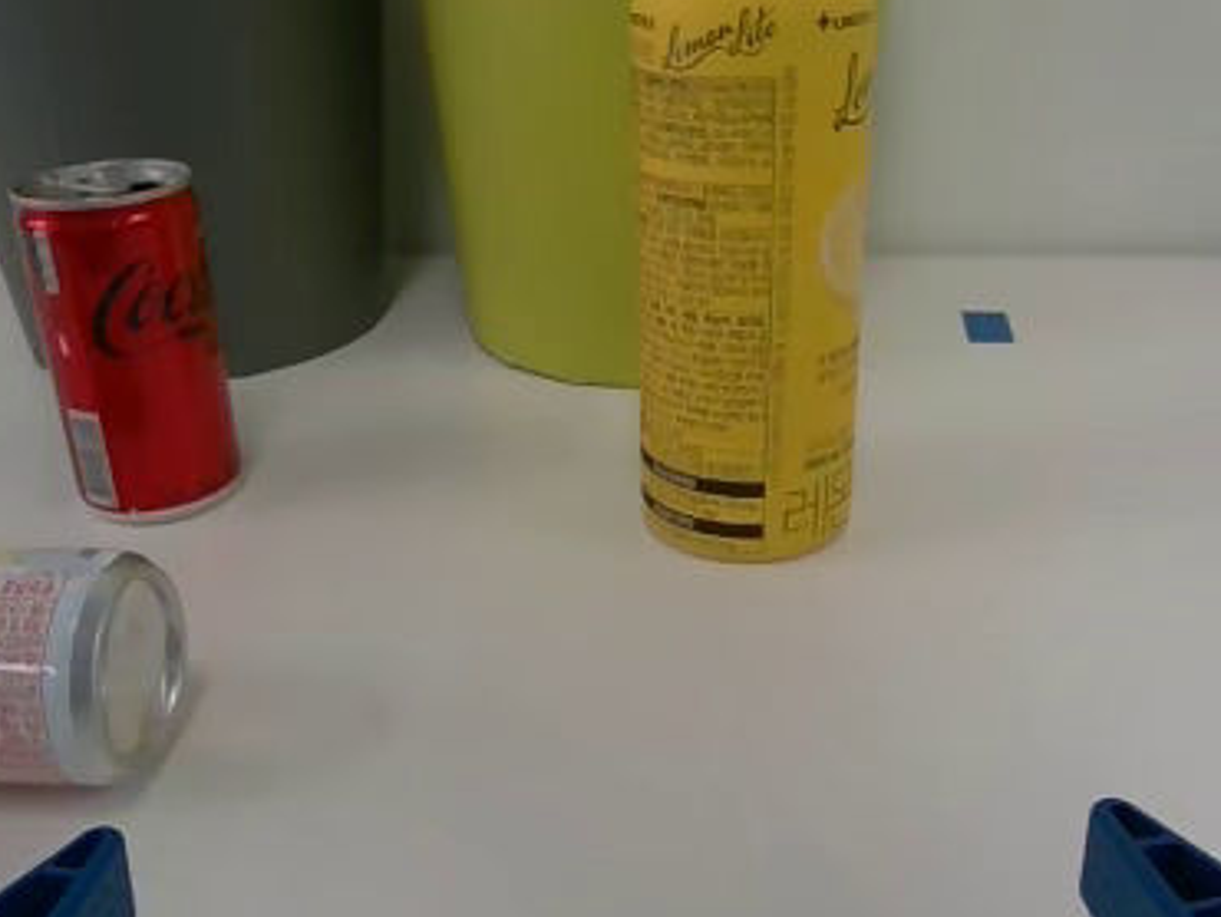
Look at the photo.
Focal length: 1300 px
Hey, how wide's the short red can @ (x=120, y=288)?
4.9 centimeters.
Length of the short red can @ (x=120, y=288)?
11.1 centimeters.
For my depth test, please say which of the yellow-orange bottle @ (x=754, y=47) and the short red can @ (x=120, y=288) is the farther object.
The short red can.
